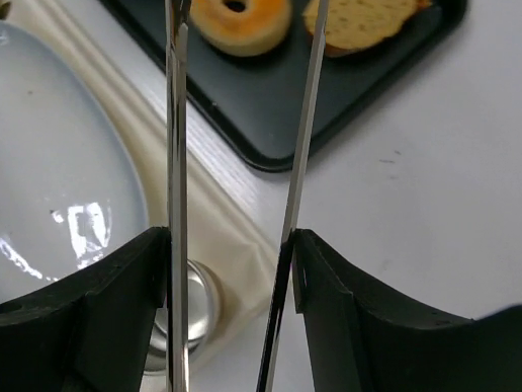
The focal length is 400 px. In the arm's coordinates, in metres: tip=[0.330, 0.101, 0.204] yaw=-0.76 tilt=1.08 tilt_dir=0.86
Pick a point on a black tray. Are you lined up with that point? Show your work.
Black tray: at (249, 97)
Spot straight below the gripper: (262, 255)
Offset right in the image: about -0.011 m
Offset up in the image: about 0.139 m
Image right, in the arm's axes = (cos(yaw), sin(yaw)) = (cos(-0.76), sin(-0.76)) = (0.725, -0.689)
Image up, in the arm's axes = (-sin(yaw), cos(yaw)) = (0.689, 0.725)
Move = offset right * image right + offset up * image up = -0.011 * (0.725, -0.689) + 0.139 * (0.689, 0.725) = (0.088, 0.108) m
Goal = tip + move = (0.330, 0.101) + (0.088, 0.108) = (0.418, 0.209) m
Length of the move = sqrt(0.088^2 + 0.108^2) = 0.139 m
Lined up (within 0.02 m)? 0.139 >= 0.02, so no
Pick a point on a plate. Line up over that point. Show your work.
Plate: at (28, 193)
Spot straight below the gripper: (262, 255)
Offset right in the image: about -0.213 m
Offset up in the image: about 0.056 m
Image right, in the arm's axes = (cos(yaw), sin(yaw)) = (cos(-0.76), sin(-0.76)) = (0.725, -0.689)
Image up, in the arm's axes = (-sin(yaw), cos(yaw)) = (0.689, 0.725)
Move = offset right * image right + offset up * image up = -0.213 * (0.725, -0.689) + 0.056 * (0.689, 0.725) = (-0.116, 0.187) m
Goal = tip + move = (0.330, 0.101) + (-0.116, 0.187) = (0.214, 0.288) m
Length of the move = sqrt((-0.116)^2 + 0.187^2) = 0.220 m
Lined up before the move (within 0.02 m)? 0.220 >= 0.02, so no
